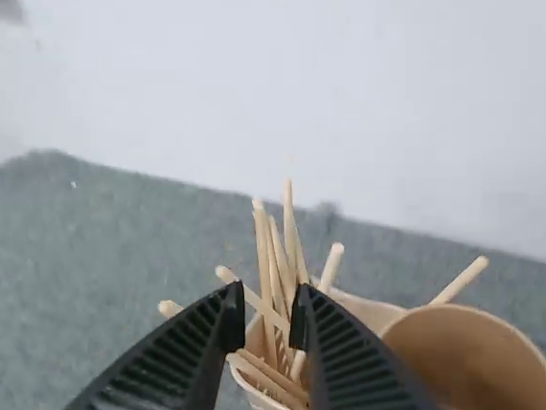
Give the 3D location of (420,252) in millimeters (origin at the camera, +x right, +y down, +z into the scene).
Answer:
(153, 49, 447)

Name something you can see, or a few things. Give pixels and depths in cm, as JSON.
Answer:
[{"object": "plain white wall", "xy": [344, 84], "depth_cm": 40.7}]

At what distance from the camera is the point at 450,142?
41.1 centimetres

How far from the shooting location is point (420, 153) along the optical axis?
432 mm

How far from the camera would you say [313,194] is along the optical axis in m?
0.521

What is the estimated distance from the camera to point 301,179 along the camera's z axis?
1.680ft

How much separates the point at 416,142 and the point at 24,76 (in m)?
0.488

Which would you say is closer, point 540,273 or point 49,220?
point 540,273

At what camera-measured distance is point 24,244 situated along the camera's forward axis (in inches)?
20.66

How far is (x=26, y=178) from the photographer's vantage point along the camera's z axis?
0.616 m

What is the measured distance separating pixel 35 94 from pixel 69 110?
0.049m

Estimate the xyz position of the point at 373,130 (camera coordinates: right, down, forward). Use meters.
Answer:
(0.100, -0.074, 0.433)

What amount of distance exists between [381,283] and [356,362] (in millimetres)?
351

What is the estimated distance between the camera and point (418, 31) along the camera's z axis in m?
0.351

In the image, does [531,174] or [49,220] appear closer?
[531,174]

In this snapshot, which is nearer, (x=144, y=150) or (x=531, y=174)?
(x=531, y=174)

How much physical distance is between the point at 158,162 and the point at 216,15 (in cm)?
24.3

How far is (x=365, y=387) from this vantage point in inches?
3.35
